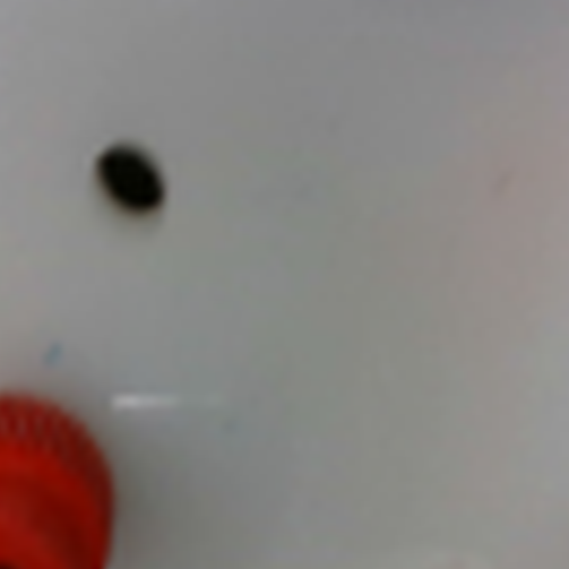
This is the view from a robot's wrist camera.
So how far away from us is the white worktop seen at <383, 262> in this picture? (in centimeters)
It's 26.6 cm away.
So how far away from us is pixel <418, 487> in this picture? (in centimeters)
It's 29.1 cm away.
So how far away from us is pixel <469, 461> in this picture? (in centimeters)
It's 28.5 cm away.
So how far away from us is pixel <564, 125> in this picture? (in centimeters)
It's 24.5 cm away.
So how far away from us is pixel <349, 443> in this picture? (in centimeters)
It's 28.9 cm away.
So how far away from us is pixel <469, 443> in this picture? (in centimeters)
It's 28.3 cm away.
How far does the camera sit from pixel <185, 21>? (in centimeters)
Around 24.1 cm.
